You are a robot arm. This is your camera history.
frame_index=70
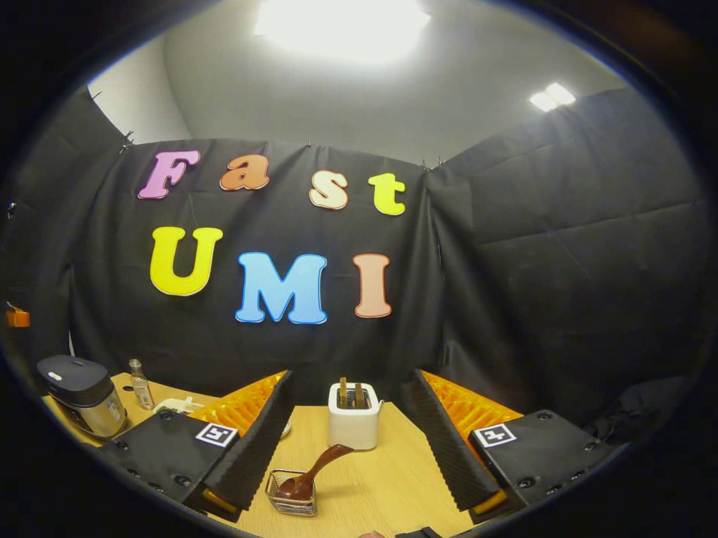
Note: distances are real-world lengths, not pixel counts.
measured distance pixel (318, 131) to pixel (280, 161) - 125.2 cm
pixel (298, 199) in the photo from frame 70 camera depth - 106.7 cm
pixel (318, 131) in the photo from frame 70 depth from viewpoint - 196.1 cm
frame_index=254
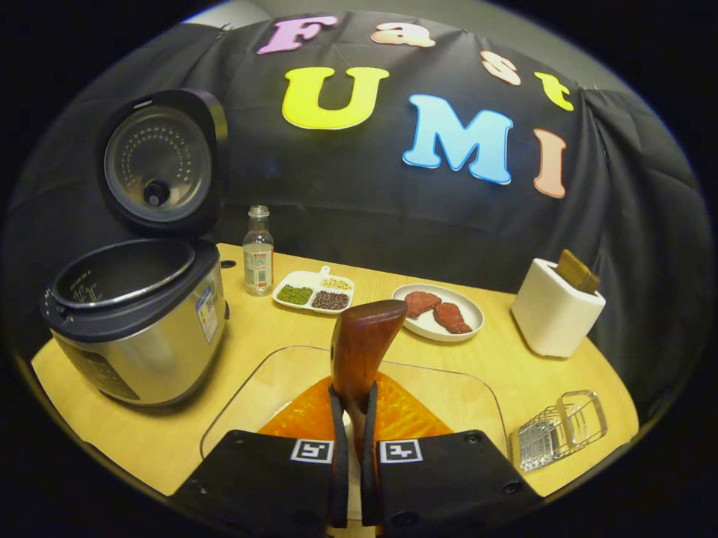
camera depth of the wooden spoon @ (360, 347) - 9.6 cm
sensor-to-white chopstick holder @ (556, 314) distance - 34.1 cm
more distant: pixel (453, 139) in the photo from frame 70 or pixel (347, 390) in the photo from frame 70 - pixel (453, 139) in the photo from frame 70
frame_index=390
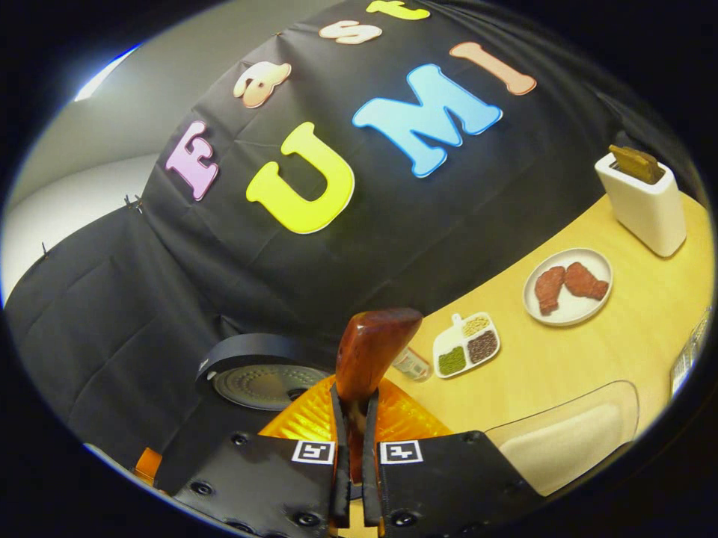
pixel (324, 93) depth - 56.8 cm
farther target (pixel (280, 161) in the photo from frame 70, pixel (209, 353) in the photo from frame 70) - pixel (280, 161) in the photo from frame 70
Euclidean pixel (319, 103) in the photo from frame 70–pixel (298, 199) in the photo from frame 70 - 147.0 cm
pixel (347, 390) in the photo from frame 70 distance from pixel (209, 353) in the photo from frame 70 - 61.8 cm
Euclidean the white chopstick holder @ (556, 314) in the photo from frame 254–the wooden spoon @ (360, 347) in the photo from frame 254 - 45.5 cm
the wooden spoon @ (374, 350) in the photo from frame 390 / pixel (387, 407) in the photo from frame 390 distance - 3.7 cm
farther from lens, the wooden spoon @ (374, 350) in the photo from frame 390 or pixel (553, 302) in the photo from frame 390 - pixel (553, 302) in the photo from frame 390
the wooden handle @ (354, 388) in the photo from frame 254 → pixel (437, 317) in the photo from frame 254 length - 41.1 cm
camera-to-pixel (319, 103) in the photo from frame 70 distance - 167.4 cm
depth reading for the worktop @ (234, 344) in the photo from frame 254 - 32.9 cm
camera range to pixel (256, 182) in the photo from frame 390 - 71.5 cm
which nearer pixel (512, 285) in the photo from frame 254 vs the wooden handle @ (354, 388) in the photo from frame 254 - the wooden handle @ (354, 388) in the photo from frame 254
